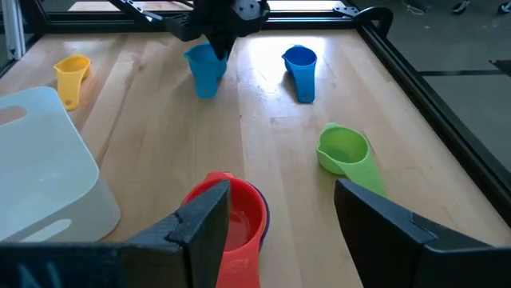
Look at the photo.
Q1. Does hugging the left side of the frame give more or less clearance from the white basket at (59,207) than hugging the right side?
A1. less

Q2. Would shoving the white basket at (59,207) rightward bring it closer to the middle of the picture?
A2. yes

Q3. Suppose the image is mirrored top-to-bottom; is the blue cup at (300,58) then positioned lower in it than the green cup at (343,149)?
A3. yes

Q4. After spinning the image a full circle, would the green cup at (343,149) lie left or right of centre?
A4. right

